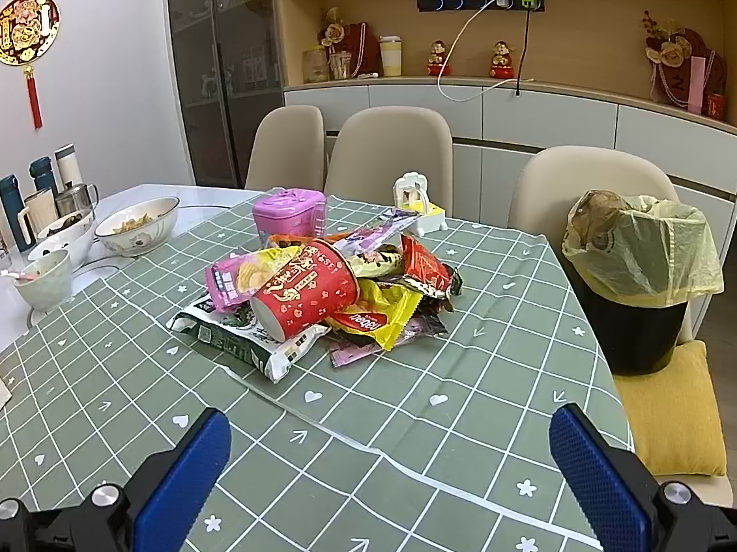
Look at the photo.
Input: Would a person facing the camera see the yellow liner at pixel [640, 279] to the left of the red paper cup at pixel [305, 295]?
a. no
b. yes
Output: b
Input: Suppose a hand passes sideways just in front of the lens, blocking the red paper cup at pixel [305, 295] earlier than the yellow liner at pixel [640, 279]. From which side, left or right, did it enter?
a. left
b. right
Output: a
